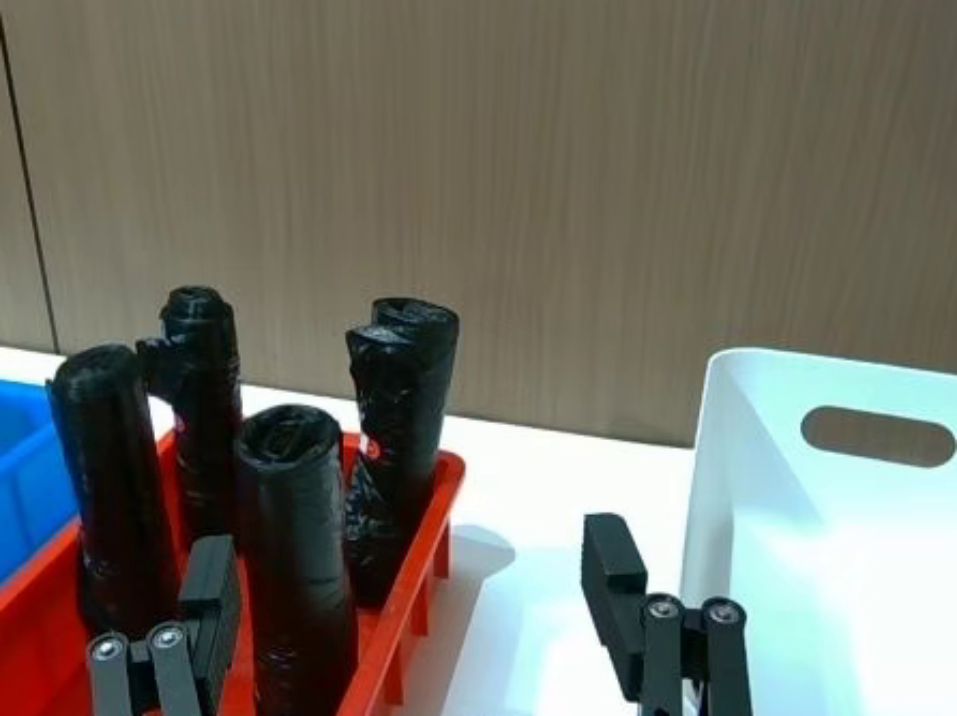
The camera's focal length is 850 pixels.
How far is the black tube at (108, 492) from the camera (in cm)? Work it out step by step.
Real size ≈ 3.5 cm
Edge pixels: (78, 497), (159, 486)
Apparent size = √((159 − 78)² + (497 − 486)²) = 82 px
Depth = focal length × real size ÷ apparent size = 850 × 3.5 ÷ 82 = 36.3 cm
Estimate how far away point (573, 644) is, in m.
0.440
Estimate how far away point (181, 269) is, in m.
0.691
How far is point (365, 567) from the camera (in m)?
0.449
